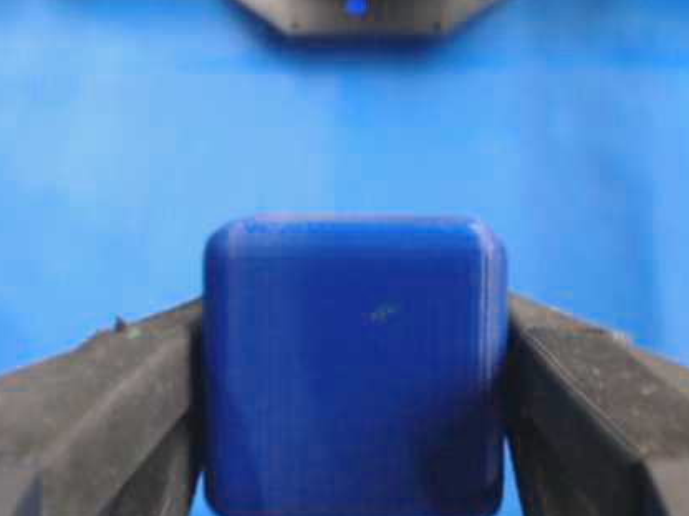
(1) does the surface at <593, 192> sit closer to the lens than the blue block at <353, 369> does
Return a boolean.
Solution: False
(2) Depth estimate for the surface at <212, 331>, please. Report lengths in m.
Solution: 0.144 m
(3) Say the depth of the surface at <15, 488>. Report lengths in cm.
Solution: 9.1 cm
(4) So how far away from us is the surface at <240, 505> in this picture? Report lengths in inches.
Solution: 5.6 in
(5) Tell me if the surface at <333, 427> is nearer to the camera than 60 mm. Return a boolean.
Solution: False
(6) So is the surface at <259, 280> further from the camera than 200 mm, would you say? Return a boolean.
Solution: False
